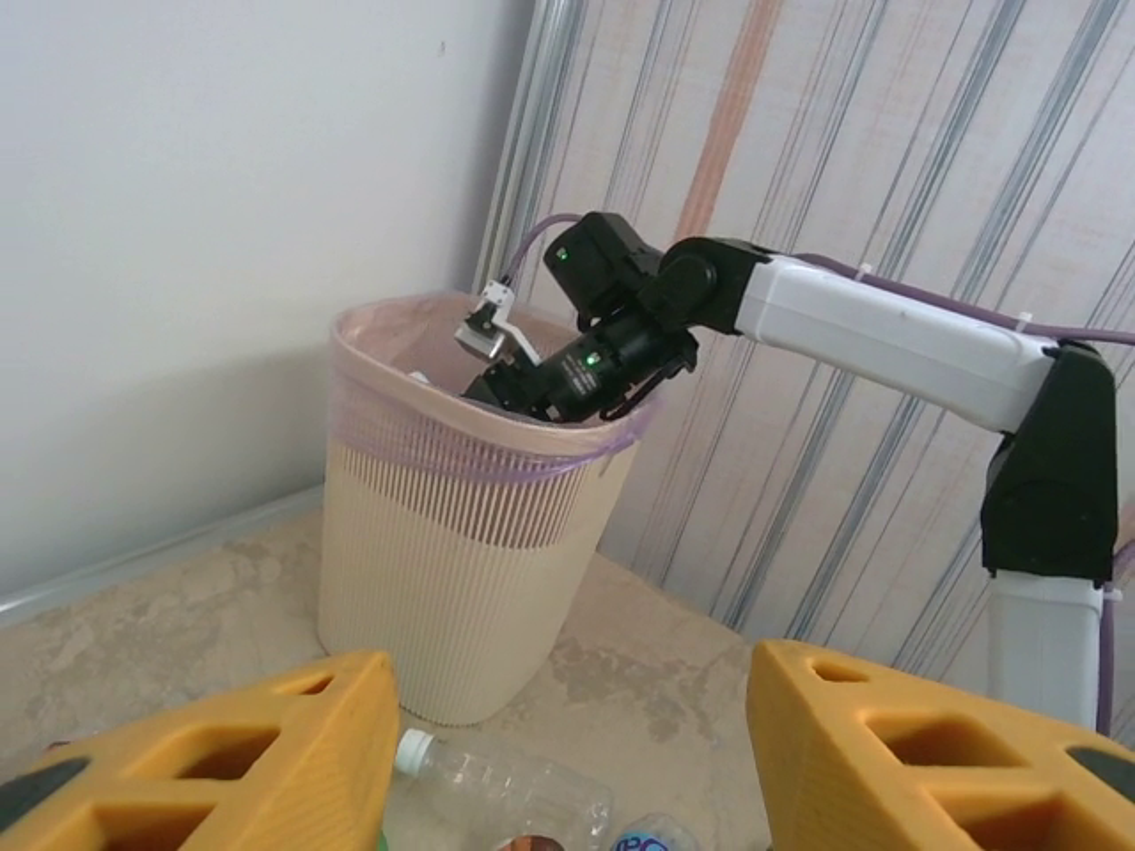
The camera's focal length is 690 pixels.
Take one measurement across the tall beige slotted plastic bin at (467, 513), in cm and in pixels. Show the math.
Real size ~ 22.8 cm
Opposite edges: (329, 456), (584, 567)
Apparent size = sqrt((584 - 329)**2 + (567 - 456)**2) = 278 px
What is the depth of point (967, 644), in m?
0.746
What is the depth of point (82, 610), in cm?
59.5
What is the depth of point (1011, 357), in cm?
38.8
